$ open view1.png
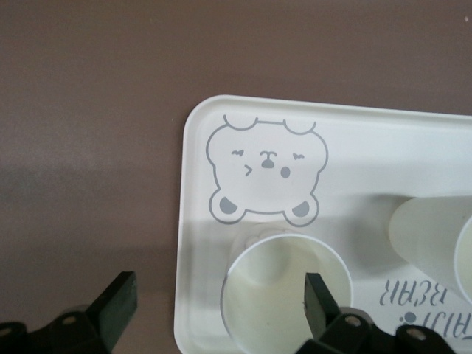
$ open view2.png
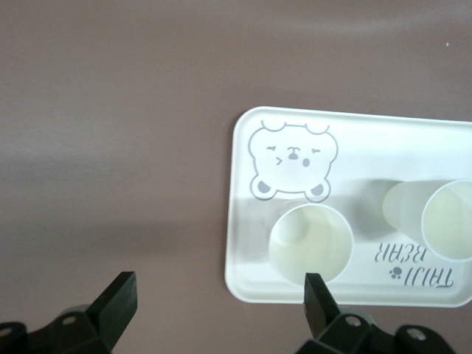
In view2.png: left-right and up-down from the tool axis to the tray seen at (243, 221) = right by 1.6 cm and up by 0.1 cm
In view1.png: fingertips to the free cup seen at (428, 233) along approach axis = 3.4 cm
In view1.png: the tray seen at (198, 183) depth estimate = 23.5 cm
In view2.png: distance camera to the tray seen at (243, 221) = 32.7 cm
